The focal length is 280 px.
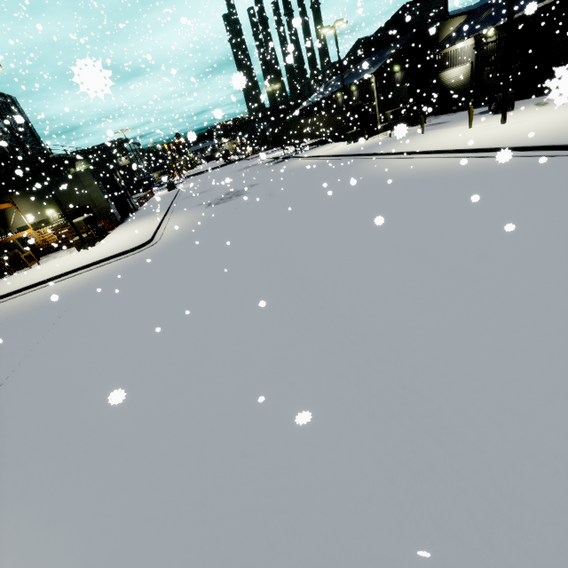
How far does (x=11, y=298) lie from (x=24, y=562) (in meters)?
15.3

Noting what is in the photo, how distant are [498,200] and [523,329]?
551 cm

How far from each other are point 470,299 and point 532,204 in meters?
4.40

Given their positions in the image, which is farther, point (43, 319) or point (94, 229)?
point (94, 229)

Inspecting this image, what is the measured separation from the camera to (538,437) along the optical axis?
2.75 m

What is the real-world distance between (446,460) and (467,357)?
1460mm

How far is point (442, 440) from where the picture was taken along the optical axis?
117 inches

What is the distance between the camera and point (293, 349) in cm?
488

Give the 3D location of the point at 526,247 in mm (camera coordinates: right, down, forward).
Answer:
(4707, -714, 5508)

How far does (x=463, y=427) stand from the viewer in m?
3.03

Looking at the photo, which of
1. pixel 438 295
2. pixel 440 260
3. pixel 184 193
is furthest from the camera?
pixel 184 193

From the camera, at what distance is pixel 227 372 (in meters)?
4.84

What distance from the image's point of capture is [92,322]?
27.7ft

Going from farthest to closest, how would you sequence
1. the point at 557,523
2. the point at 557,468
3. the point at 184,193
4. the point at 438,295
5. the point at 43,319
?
1. the point at 184,193
2. the point at 43,319
3. the point at 438,295
4. the point at 557,468
5. the point at 557,523

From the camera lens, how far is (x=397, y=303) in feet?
16.9

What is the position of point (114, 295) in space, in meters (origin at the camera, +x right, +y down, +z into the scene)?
(-5.93, 0.42, 9.95)

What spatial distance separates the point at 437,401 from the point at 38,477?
5.54 metres

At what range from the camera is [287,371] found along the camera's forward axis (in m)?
4.46

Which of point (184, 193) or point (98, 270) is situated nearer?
point (98, 270)

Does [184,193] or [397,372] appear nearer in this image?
[397,372]

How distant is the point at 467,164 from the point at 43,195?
97.5ft

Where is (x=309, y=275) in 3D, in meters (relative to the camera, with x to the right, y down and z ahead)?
(0.63, -0.21, 7.06)

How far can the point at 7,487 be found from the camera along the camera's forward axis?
4.07m
